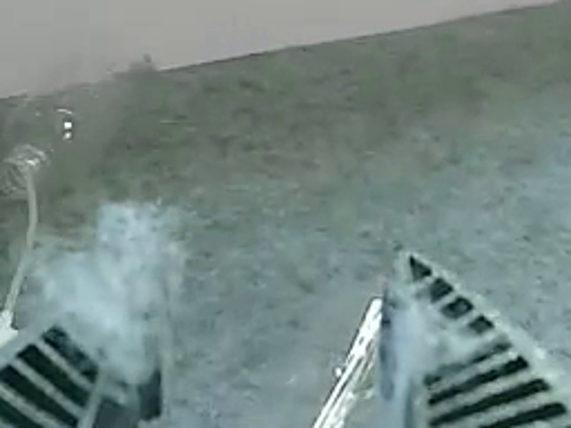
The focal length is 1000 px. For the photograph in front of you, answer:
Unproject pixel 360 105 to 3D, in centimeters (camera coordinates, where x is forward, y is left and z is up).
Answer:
(49.8, -3.7, 5.3)

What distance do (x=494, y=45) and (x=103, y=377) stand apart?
19.37 inches

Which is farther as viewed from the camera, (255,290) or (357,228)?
(357,228)

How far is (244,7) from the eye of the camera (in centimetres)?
52.8

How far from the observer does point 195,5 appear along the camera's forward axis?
0.512 metres

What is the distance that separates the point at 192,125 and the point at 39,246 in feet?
0.381

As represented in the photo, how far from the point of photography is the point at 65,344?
0.374 feet

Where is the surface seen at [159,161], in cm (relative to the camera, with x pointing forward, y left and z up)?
(43.9, 5.5, 2.3)

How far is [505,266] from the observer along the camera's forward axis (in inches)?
15.39

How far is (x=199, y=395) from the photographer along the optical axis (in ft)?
1.047

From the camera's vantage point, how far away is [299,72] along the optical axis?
0.525 metres

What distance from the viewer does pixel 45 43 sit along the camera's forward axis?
479 mm

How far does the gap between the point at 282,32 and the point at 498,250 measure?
8.06 inches

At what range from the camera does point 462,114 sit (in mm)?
496

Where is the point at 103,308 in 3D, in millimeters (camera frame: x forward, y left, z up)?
(117, 21, -11)

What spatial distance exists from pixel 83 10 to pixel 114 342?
1.285ft

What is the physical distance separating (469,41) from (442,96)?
7.9cm

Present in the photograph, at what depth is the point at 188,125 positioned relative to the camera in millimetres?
468
